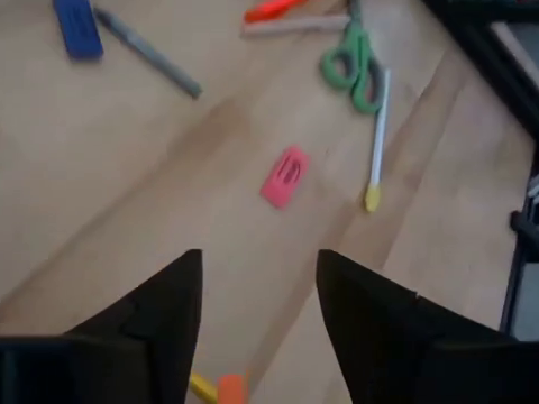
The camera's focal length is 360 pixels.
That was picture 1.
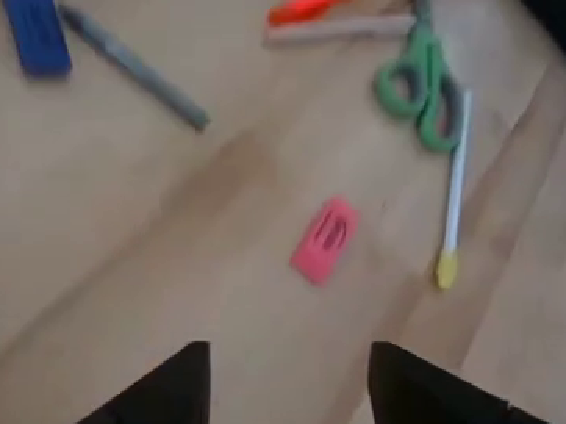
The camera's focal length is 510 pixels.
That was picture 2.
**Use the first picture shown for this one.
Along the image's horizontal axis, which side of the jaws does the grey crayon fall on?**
left

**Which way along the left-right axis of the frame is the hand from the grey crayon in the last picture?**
right

